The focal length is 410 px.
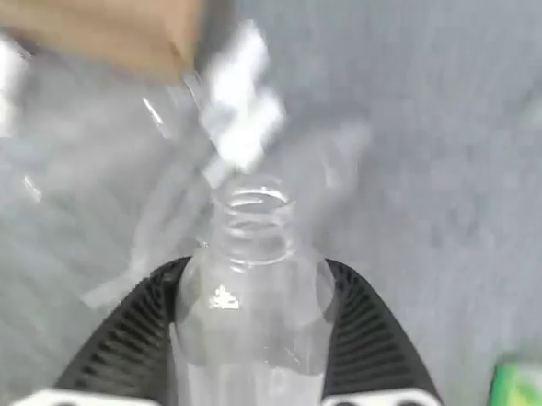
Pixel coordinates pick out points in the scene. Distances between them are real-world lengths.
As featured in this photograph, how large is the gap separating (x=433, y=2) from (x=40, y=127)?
0.767 ft

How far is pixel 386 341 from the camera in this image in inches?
3.75

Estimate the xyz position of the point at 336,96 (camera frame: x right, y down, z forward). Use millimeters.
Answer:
(38, -63, 243)

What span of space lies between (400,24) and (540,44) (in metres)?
0.100

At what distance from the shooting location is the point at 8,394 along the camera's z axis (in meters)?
0.223

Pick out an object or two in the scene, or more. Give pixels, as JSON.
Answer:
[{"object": "clear bottle", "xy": [247, 286]}]

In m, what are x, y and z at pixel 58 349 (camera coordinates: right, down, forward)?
(-0.115, 0.079, 0.227)

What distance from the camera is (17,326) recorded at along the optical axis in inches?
8.69

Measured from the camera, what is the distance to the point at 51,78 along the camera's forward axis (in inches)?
8.29

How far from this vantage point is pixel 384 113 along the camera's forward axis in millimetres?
251

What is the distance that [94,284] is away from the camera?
8.96 inches

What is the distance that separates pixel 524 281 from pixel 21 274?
0.317 metres

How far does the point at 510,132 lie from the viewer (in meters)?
0.272

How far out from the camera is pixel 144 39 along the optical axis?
8.41 inches

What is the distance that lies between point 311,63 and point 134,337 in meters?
0.188
